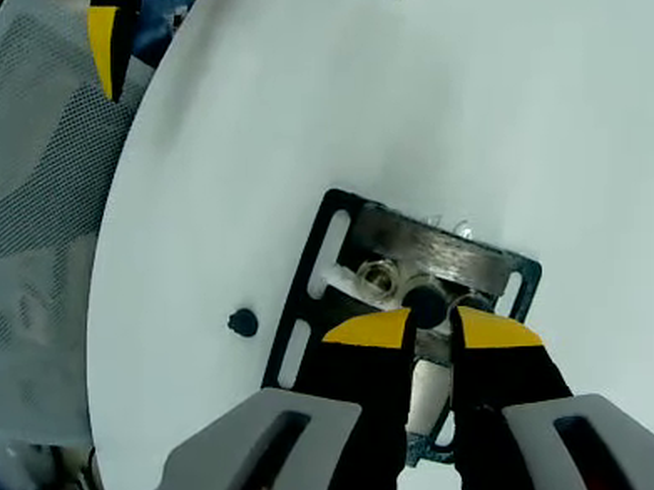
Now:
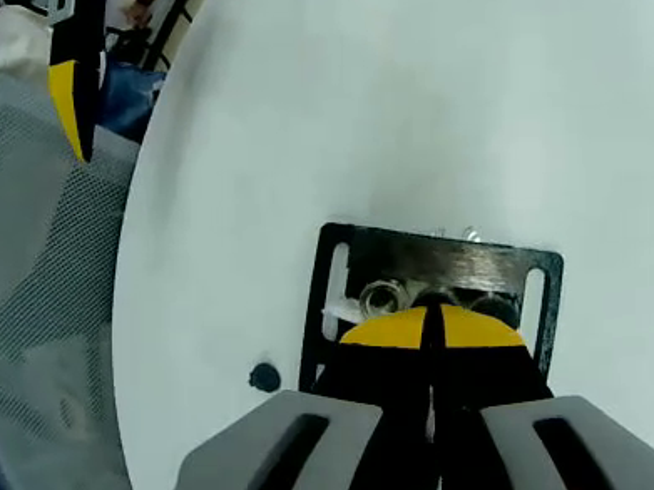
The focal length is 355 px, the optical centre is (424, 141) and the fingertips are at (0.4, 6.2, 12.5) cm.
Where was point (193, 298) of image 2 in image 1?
[184, 235]
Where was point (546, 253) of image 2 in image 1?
[528, 260]
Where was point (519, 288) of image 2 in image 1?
[500, 289]
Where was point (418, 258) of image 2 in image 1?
[414, 245]
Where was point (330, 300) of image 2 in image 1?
[321, 262]
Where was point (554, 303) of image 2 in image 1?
[525, 307]
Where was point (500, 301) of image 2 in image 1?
[482, 300]
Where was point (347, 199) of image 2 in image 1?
[352, 170]
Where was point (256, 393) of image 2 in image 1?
[233, 334]
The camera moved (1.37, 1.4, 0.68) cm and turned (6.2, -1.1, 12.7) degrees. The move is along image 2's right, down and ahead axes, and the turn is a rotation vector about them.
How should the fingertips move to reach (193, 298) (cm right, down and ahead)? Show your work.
In image 1: (184, 235)
Lens distortion: too large to triangulate
Depth by eye ≈ 18.4 cm
Right of the camera ≈ -15.5 cm
Down from the camera ≈ 10.5 cm
From the fingertips = (right, down, depth) - fingertips = (-15.5, 10.5, 18.4) - (0.4, 6.2, 12.5) = (-15.9, 4.3, 5.9) cm
Would the fingertips close on that exact spot? no
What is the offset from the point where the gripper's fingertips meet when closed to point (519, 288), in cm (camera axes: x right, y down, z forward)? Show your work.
In image 1: (500, 289)
Lens distortion: large, but it has little effect on this depth
Corrected for the turn = (500, 289) rotated by (-6.2, 1.1, -12.7) degrees = (548, 314)
Parallax in x = 548 - 519 = 29 px
Pixels from centre = 548 - 424 = 124 px
Depth = (focal length * move right - pixels from centre * move ahead) / parallax = (355 * 1.37 - 124 * 0.68) / 29 = (486.35 - 84.32) / 29 = 402.03 / 29 = 13.9 cm
Right of the camera ≈ 4.0 cm
Down from the camera ≈ 6.3 cm
From the fingertips = (right, down, depth) - fingertips = (4.0, 6.3, 13.9) - (0.4, 6.2, 12.5) = (3.6, 0.1, 1.4) cm
Would the fingertips close on that exact spot? maybe
